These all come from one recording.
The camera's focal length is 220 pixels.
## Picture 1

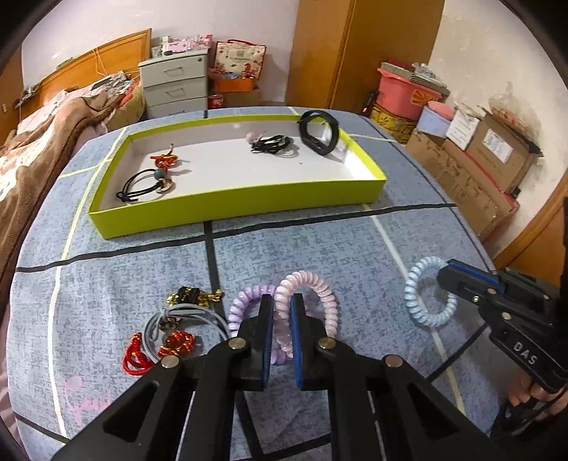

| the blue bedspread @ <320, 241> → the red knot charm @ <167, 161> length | 184 mm |
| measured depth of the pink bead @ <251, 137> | 248 mm |
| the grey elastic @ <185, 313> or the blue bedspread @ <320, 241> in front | the grey elastic |
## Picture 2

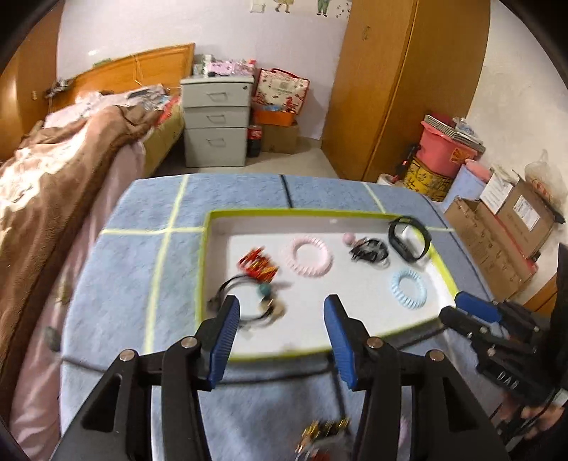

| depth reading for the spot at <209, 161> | 1253 mm |
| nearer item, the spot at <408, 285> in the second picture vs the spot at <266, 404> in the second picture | the spot at <266, 404> in the second picture |
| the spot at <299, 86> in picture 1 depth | 1200 mm |
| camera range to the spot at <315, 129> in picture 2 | 1621 mm |
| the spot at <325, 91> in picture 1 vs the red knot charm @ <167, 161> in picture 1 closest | the red knot charm @ <167, 161> in picture 1 |
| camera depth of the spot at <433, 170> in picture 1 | 552 mm |
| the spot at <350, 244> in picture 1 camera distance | 180 mm |
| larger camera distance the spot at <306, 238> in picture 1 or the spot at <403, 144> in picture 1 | the spot at <403, 144> in picture 1 |
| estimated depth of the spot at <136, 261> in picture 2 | 201 mm |
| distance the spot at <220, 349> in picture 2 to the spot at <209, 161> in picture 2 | 1368 mm |
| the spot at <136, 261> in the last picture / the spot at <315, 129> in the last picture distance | 1776 mm |
